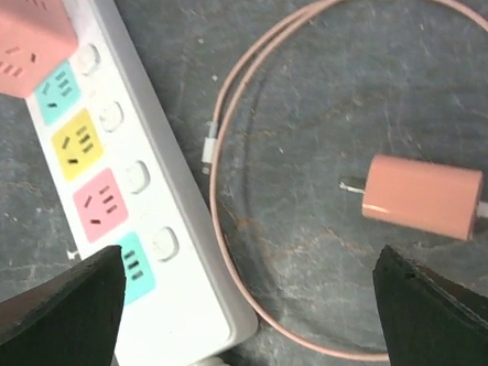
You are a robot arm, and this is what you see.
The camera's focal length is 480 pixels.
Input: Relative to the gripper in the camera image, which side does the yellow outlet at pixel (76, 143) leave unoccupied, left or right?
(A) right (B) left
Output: A
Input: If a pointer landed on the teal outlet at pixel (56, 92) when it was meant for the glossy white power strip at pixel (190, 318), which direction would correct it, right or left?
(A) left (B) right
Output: B
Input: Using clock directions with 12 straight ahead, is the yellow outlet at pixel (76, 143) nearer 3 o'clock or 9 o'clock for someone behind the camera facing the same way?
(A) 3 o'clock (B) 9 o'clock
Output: B
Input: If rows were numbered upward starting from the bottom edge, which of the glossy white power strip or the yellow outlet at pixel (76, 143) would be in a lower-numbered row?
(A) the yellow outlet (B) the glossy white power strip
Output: B
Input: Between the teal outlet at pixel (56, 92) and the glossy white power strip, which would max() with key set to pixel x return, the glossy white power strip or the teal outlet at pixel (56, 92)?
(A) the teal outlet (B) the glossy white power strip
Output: B
